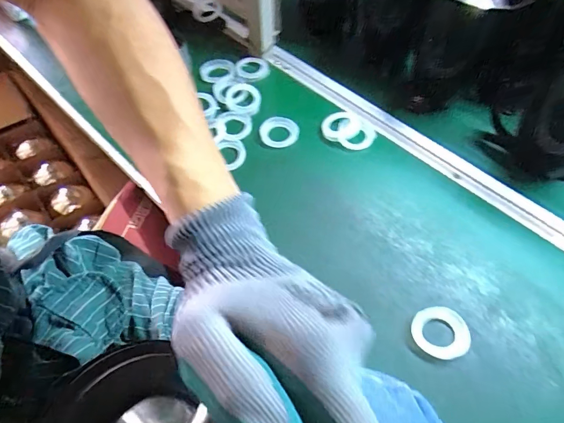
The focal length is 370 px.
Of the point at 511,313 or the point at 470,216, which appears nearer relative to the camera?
the point at 511,313

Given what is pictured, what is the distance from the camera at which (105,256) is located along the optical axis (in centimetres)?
40.1

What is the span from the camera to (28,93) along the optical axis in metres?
0.964

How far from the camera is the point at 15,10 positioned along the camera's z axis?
0.757 m

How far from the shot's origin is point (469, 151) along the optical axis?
0.644m

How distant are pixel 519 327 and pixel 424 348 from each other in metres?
0.121

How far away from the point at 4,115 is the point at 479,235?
1147mm

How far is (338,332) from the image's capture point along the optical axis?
156 mm

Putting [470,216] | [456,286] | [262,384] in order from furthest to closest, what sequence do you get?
[470,216] → [456,286] → [262,384]

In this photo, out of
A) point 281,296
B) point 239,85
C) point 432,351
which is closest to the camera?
point 281,296

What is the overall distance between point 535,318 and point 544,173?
0.244 m

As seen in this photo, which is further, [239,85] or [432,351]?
[239,85]

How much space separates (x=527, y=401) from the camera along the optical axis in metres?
0.410

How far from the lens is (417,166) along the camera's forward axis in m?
0.588

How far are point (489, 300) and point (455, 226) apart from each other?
0.109 meters

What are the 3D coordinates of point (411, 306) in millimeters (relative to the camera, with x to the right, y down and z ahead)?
(159, 117, 461)

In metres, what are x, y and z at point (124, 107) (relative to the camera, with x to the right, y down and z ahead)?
(-0.090, -0.060, 0.214)

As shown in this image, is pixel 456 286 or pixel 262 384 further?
pixel 456 286

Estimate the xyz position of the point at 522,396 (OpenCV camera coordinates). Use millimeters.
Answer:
(264, 203, 412)

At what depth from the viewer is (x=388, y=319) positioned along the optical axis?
0.450 meters

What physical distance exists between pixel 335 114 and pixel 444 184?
0.673 ft

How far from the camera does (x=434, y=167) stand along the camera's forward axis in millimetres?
586

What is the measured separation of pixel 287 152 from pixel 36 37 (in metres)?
0.624
